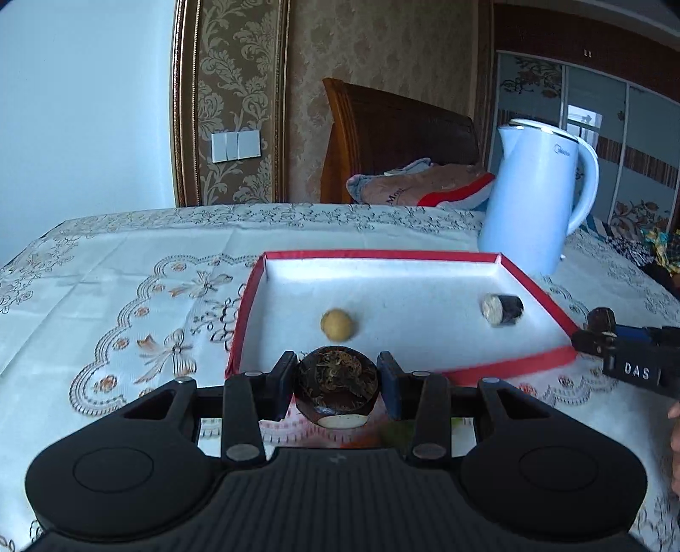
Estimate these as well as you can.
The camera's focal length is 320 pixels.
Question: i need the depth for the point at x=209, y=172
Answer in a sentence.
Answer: Measured from the camera, the point at x=209, y=172 is 86.0 centimetres away.

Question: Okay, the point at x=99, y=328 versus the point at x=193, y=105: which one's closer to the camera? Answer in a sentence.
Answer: Weighing the point at x=99, y=328 against the point at x=193, y=105 for camera distance, the nearer is the point at x=99, y=328.

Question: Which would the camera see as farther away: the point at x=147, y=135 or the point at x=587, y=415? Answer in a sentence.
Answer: Ranking the point at x=147, y=135 and the point at x=587, y=415 by depth, the farther comes out as the point at x=147, y=135.

